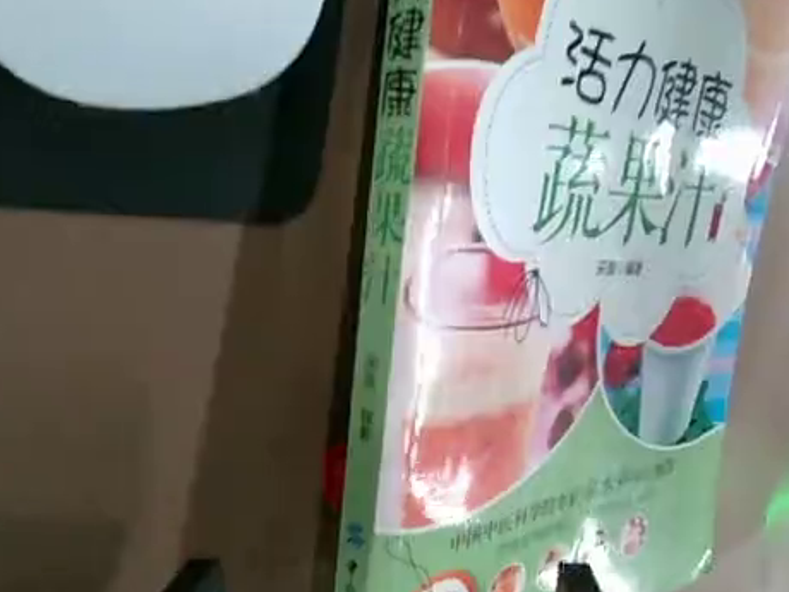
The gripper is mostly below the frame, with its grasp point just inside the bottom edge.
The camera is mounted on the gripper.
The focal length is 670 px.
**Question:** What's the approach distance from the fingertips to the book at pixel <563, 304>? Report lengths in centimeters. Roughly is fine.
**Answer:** about 3 centimeters

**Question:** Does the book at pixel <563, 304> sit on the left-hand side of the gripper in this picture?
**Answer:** no

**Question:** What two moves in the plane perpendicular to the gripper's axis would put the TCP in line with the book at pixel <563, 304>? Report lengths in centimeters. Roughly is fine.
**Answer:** 4 centimeters right, 6 centimeters up

